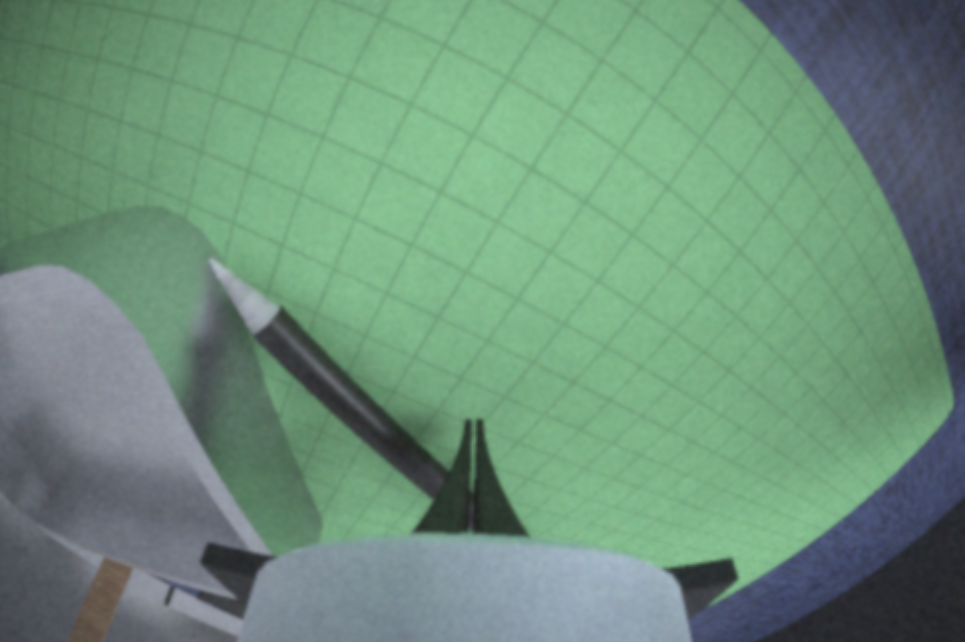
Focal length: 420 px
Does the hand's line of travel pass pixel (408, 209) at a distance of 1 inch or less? nope
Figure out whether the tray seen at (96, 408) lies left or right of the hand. left
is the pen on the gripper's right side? nope
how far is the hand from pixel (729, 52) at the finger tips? roughly 4.5 inches
